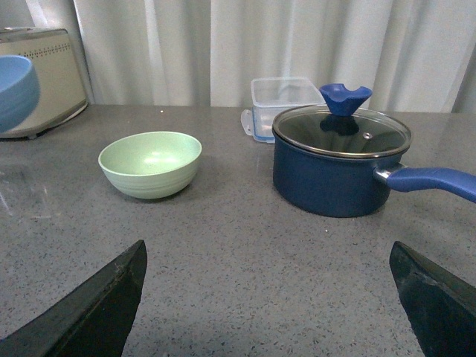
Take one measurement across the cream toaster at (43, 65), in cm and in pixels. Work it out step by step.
Actual size ≈ 19.9 cm
Opposite edges: (43, 28), (43, 130)
Apparent size = 130 - 28 = 102 px
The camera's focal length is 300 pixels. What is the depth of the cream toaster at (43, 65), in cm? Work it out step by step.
Distance = focal length × actual size / apparent size = 300 × 19.9 / 102 = 58.5 cm
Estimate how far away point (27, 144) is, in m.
0.55
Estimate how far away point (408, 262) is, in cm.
9.0
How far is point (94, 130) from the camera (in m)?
0.61
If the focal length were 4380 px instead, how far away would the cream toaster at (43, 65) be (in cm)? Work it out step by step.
Distance = focal length × actual size / apparent size = 4380 × 19.9 / 102 = 854.5 cm
